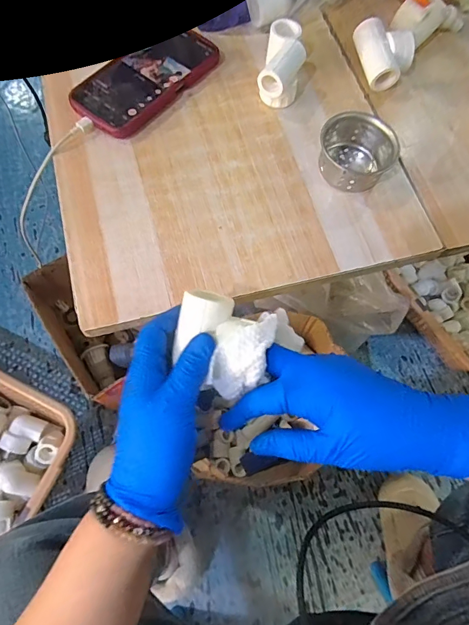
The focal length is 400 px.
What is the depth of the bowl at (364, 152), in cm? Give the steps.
Opposite edges: (320, 152), (400, 152)
Physical size ≈ 8.0 cm
Size in the image = 400 - 320 = 80 px
Distance = focal length × physical size / size in the image = 400 × 8.0 / 80 = 40.0 cm
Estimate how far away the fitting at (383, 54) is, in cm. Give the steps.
Opposite edges: (376, 17), (376, 92)
Physical size ≈ 8.5 cm
Size in the image = 92 - 17 = 75 px
Distance = focal length × physical size / size in the image = 400 × 8.5 / 75 = 45.3 cm
